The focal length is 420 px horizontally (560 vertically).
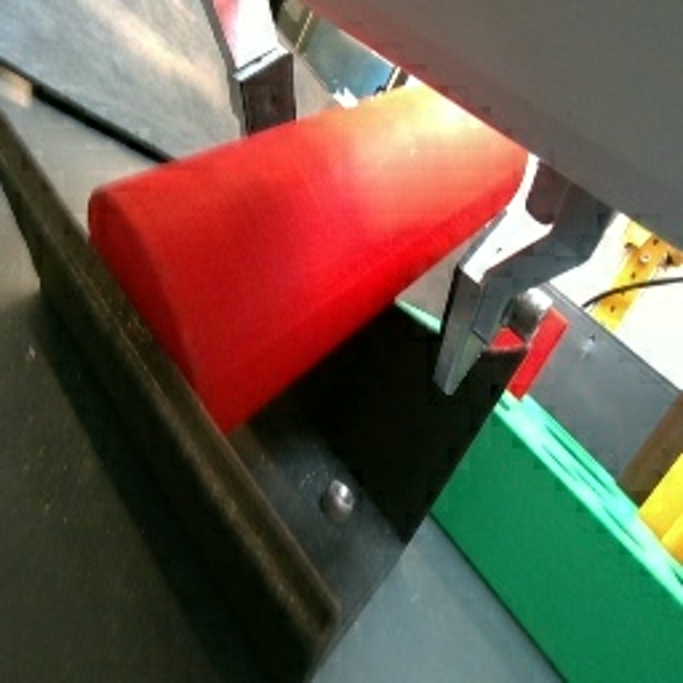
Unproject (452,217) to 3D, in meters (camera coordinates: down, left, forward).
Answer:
(-0.030, -0.038, 0.133)

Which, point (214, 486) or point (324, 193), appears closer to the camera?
point (214, 486)

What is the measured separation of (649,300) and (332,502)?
1.320 m

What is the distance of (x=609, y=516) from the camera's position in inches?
7.46

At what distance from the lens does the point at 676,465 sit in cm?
25.6

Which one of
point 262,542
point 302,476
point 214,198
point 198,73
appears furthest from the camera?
point 198,73

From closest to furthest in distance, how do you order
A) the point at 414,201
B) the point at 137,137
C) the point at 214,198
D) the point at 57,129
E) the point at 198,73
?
the point at 214,198 → the point at 414,201 → the point at 57,129 → the point at 137,137 → the point at 198,73

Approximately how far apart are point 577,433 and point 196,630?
0.521m

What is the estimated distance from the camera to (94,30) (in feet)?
0.946

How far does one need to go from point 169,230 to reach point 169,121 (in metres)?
0.308

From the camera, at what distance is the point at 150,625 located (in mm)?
82

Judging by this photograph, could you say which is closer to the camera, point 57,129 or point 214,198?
point 214,198

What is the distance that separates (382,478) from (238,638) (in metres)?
0.075

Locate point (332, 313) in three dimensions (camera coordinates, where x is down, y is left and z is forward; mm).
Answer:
(-5, 0, 102)

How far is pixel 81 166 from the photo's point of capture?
225 millimetres

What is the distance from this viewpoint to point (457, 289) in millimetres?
124

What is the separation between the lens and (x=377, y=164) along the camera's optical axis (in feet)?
0.363

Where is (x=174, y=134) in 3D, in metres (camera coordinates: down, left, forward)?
(-0.129, 0.132, 0.344)

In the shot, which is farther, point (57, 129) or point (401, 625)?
point (57, 129)

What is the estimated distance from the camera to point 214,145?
388 mm

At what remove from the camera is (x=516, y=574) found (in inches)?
7.14

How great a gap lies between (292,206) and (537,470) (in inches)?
5.75

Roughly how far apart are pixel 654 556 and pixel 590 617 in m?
0.050
